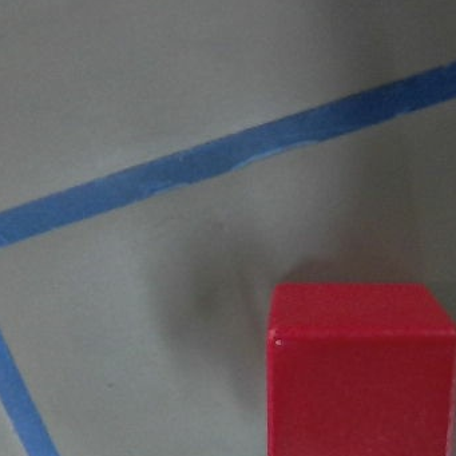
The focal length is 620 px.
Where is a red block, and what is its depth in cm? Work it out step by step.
Pixel: (364, 356)
Edge pixels: (268, 392), (455, 392)
Size in the image = 455 − 268 = 187 px
Physical size ≈ 4.7 cm
Depth = focal length × physical size / size in the image = 620 × 4.7 / 187 = 15.6 cm
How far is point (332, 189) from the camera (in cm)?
18.9
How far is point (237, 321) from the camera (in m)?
0.200
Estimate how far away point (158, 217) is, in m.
0.189
